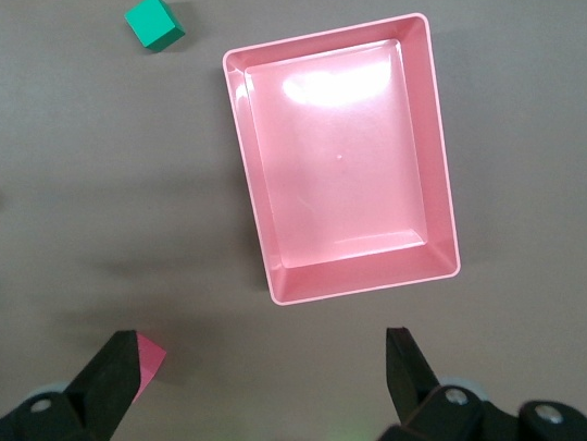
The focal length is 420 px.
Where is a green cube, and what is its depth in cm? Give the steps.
Pixel: (151, 19)
Opposite edges: (137, 35), (170, 12)
Apparent span = sqrt((170 - 137)^2 + (35 - 12)^2) = 40 px
Actual span ≈ 5.2 cm
Depth = focal length * actual span / apparent span = 420 * 5.2 / 40 = 54.6 cm
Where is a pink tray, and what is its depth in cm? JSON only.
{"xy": [337, 109], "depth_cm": 59.2}
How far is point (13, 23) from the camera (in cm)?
58.9
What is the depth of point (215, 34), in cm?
58.1
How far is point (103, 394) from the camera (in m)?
0.121
